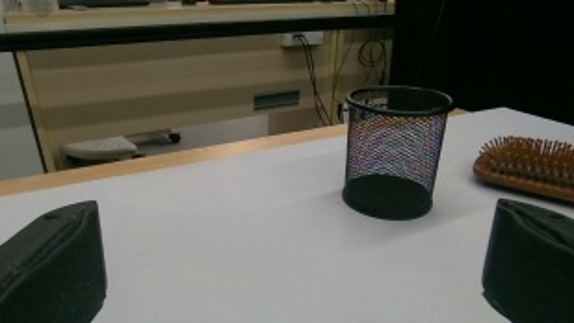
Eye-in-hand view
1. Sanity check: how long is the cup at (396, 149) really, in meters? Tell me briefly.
Measured end to end, the cup at (396, 149) is approximately 0.126 m.
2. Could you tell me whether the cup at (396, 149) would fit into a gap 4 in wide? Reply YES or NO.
YES
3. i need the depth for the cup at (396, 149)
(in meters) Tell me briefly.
The cup at (396, 149) sits 0.327 m from the camera.
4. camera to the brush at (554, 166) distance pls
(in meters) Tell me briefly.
The brush at (554, 166) has a depth from the camera of 0.384 m.
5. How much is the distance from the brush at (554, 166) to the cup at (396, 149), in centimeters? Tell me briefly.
From the brush at (554, 166) to the cup at (396, 149) it is 18.3 cm.
